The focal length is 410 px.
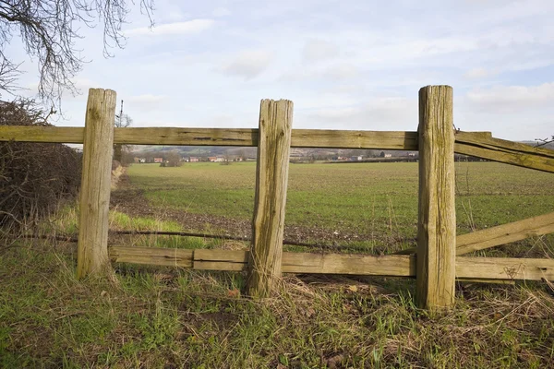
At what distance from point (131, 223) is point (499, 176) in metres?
22.6

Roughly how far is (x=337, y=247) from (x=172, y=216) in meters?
7.42

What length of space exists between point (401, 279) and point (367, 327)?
4.22 feet

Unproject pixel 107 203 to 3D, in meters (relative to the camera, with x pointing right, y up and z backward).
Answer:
(-1.79, -0.20, -4.38)

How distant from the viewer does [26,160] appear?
5.82 m

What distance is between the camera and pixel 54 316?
11.9 ft

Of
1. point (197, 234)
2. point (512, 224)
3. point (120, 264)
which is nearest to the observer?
point (512, 224)

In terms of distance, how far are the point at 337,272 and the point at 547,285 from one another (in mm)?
1970

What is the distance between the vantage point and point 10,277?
14.4ft

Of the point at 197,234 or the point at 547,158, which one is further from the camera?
the point at 197,234

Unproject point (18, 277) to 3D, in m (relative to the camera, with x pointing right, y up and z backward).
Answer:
(-2.72, -0.98, -4.38)

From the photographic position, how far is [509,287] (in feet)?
12.5

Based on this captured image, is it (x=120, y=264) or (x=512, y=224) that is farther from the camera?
(x=120, y=264)

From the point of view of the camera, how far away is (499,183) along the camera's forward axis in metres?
20.9

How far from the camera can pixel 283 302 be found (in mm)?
3664

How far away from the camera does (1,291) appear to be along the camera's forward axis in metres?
4.12

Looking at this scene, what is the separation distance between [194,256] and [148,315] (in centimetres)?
67

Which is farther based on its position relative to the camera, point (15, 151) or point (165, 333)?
point (15, 151)

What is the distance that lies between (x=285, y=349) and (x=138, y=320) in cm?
130

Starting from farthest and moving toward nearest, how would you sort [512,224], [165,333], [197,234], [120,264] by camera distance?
[197,234] → [120,264] → [512,224] → [165,333]

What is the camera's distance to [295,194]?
61.2ft

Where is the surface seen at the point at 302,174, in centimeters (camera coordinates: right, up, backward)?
(189, 72, -3083)

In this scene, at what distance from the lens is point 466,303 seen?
12.0ft
